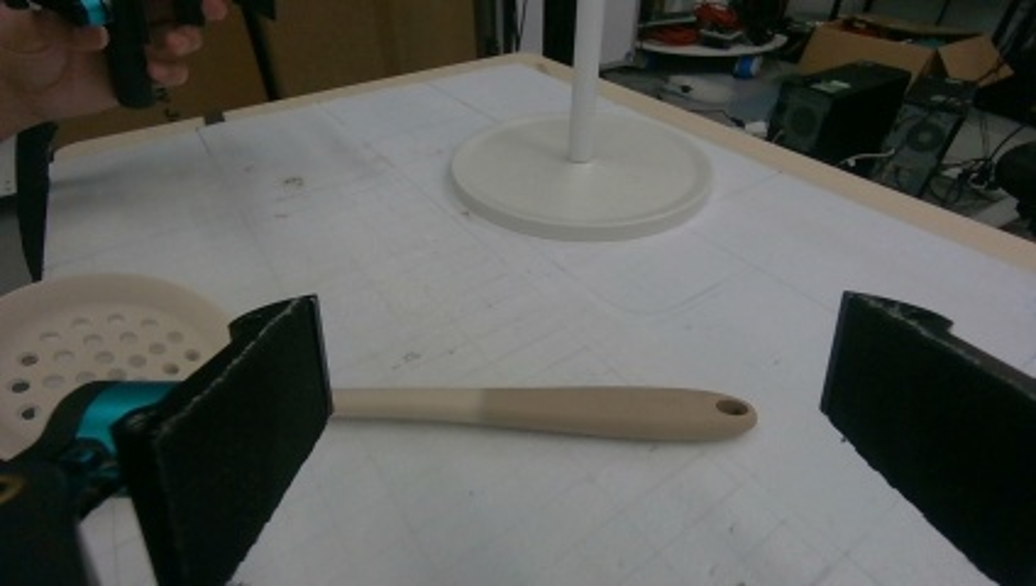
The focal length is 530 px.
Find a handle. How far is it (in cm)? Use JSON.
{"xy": [656, 413], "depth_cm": 22.3}
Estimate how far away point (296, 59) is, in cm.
159.6
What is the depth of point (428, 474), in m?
0.22
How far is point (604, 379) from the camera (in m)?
0.26
